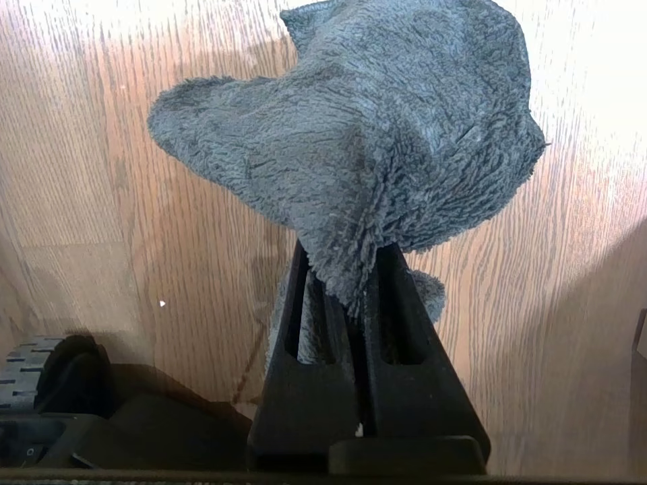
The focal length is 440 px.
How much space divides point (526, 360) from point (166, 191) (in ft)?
1.64

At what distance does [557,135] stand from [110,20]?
0.47 metres

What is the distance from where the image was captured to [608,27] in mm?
437

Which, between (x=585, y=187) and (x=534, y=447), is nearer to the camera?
(x=585, y=187)

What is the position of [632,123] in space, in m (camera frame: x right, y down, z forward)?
(0.328, -0.126, 0.470)

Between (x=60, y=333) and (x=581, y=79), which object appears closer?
(x=581, y=79)

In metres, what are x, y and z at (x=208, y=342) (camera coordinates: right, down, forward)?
(-0.149, 0.130, 0.558)

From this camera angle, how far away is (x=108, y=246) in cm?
51.2

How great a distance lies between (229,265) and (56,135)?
0.773 feet

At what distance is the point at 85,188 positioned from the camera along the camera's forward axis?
19.12 inches

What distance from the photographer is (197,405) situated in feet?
1.94

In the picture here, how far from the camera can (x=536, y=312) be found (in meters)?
0.55

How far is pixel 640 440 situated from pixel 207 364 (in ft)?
2.01

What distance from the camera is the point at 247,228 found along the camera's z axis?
50.2cm

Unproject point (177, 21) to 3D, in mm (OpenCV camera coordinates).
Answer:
(-143, -217, 422)

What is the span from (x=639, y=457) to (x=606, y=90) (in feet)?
1.71

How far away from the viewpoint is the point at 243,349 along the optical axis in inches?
22.06

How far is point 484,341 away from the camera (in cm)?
56.5

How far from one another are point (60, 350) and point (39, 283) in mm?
99

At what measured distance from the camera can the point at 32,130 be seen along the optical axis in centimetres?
46.2

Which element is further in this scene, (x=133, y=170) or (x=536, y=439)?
(x=536, y=439)
